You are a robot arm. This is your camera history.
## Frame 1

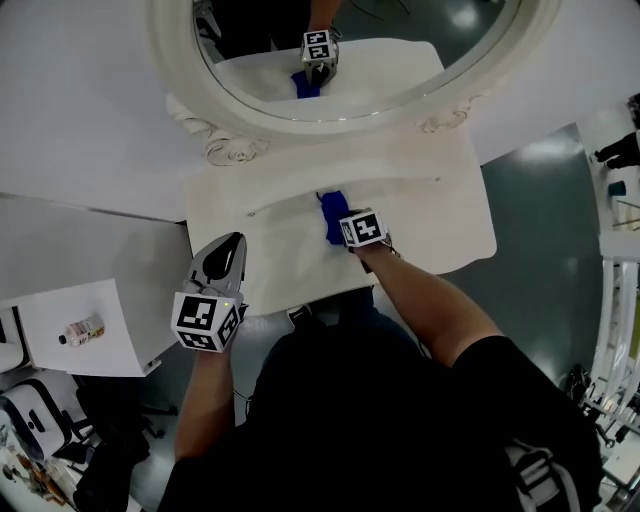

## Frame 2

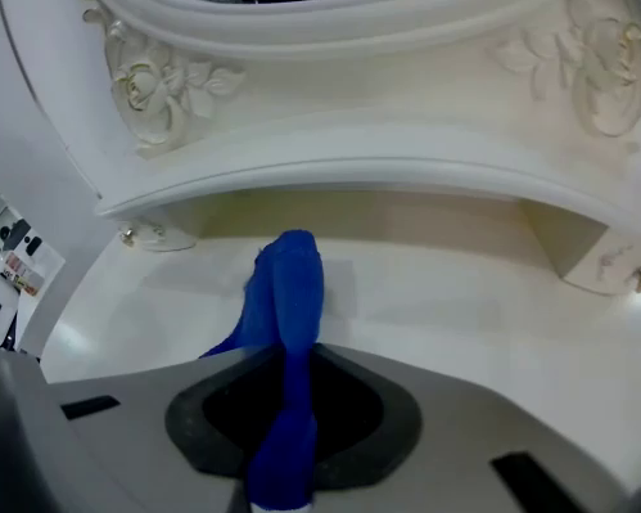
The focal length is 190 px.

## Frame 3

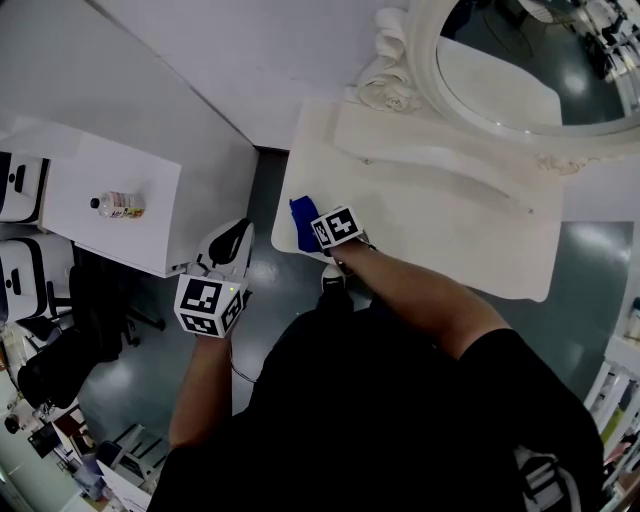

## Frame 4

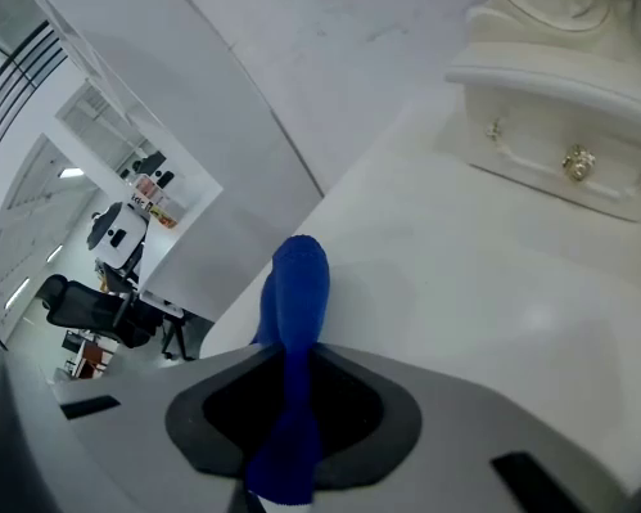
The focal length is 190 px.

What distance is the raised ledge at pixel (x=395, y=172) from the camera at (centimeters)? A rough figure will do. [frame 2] Roughly 8 centimeters
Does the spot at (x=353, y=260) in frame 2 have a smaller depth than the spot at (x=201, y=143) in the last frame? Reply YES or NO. YES
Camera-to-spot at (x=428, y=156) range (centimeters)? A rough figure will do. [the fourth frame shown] Roughly 19 centimeters
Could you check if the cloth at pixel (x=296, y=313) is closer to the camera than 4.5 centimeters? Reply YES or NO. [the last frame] NO
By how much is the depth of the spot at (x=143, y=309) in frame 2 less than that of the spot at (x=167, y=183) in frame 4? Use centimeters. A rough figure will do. 114 centimeters
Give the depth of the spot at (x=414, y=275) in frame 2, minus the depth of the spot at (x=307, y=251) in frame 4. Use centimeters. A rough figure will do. 3 centimeters
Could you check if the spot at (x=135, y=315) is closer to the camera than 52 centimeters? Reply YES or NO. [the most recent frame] NO
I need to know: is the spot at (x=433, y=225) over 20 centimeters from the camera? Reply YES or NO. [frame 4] NO
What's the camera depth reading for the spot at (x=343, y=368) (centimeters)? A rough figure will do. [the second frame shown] Roughly 8 centimeters
